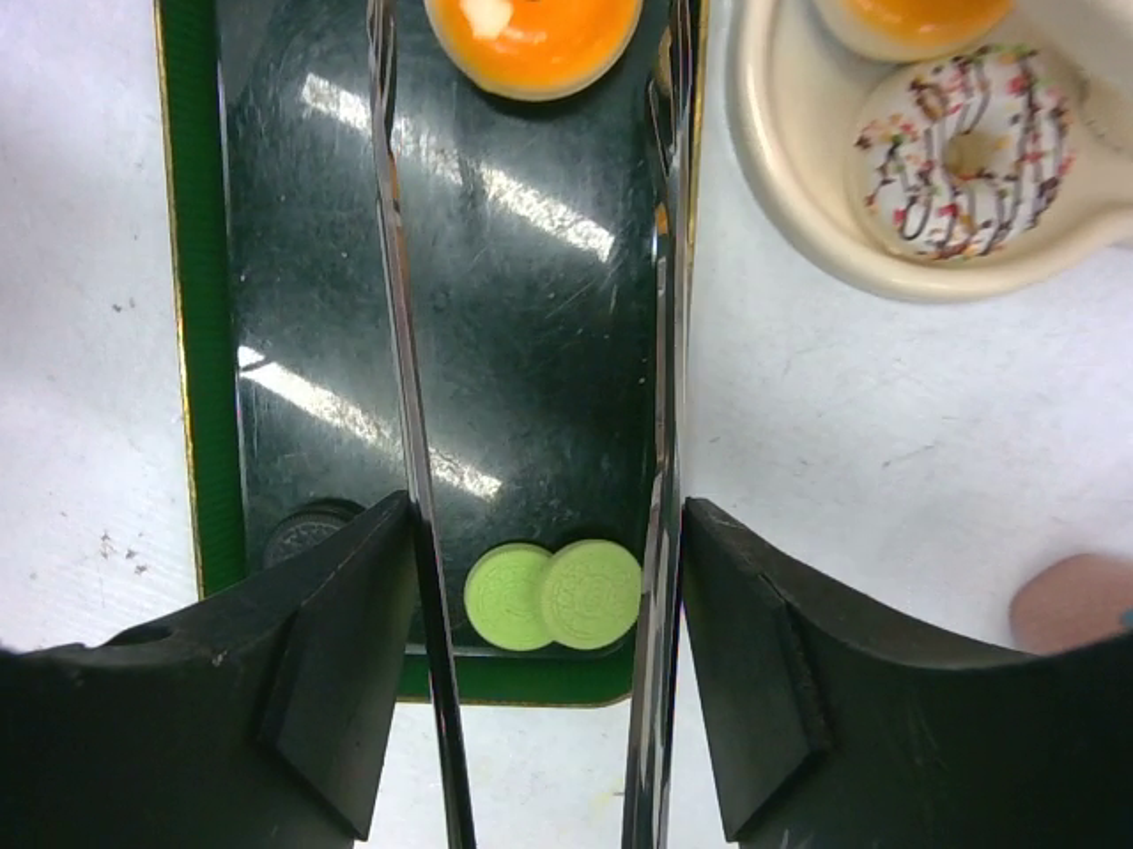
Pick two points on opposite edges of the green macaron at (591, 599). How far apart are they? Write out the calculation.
Real size ≈ 4.4 cm
Opposite edges: (591, 540), (591, 650)
Size in pixels = 650 − 540 = 110 px
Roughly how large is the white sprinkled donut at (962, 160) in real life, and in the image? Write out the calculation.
Real size ≈ 6.5 cm
Opposite edges: (935, 61), (988, 254)
Size in pixels = √((988 − 935)² + (254 − 61)²) = 200 px
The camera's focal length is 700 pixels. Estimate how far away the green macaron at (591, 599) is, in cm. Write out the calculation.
Depth = focal length × real size / size in pixels = 700 × 4.4 / 110 = 28.0 cm
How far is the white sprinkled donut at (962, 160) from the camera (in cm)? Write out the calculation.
Depth = focal length × real size / size in pixels = 700 × 6.5 / 200 = 22.8 cm
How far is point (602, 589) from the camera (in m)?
0.27
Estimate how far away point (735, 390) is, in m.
0.27
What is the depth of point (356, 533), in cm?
11.5
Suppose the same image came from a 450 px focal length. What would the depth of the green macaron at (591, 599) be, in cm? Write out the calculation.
Depth = focal length × real size / size in pixels = 450 × 4.4 / 110 = 18.0 cm
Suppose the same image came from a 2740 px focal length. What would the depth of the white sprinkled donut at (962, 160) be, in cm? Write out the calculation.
Depth = focal length × real size / size in pixels = 2740 × 6.5 / 200 = 89.0 cm
